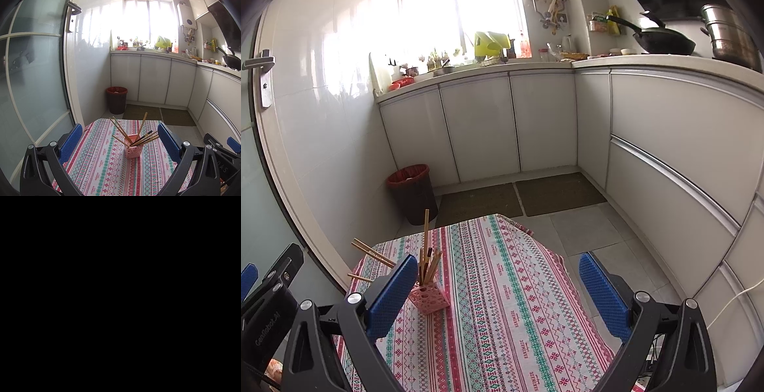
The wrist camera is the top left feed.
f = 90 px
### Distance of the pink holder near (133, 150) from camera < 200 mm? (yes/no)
no

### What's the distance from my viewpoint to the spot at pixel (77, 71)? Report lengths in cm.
59 cm

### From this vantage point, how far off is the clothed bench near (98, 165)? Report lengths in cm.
33 cm

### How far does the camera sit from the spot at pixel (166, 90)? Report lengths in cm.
115 cm

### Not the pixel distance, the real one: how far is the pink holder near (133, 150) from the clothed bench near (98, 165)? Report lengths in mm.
179 mm

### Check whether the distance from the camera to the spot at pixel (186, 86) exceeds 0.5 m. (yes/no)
yes

